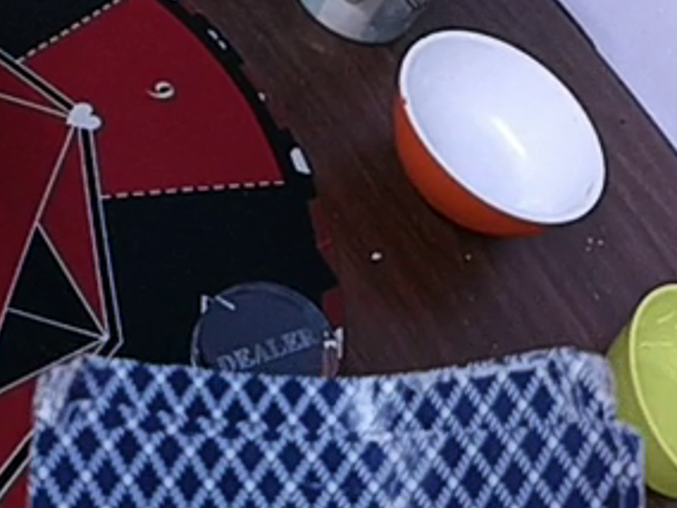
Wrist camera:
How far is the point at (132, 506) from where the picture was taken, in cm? Roughly 6.7 centimetres
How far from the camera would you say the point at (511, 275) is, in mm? Roughly 416 millimetres
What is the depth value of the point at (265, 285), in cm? Roughly 34.4 centimetres
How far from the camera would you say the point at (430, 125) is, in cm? Roughly 42.0 centimetres
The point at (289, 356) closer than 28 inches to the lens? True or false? True
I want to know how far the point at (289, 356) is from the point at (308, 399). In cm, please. Roughly 25.7 centimetres
